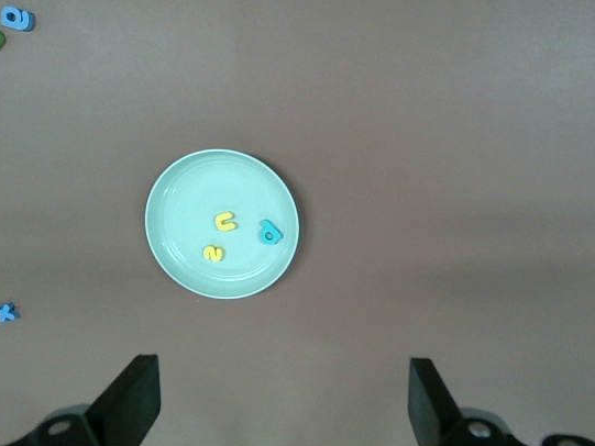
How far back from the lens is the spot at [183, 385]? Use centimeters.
approx. 64.5 cm
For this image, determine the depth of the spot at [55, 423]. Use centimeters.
approx. 11.1 cm
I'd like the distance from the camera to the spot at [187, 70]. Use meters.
approx. 0.529 m
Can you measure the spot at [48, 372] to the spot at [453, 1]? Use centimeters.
approx. 76.0 cm
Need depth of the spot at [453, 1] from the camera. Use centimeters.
approx. 48.5 cm
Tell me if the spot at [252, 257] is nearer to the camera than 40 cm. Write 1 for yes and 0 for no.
0
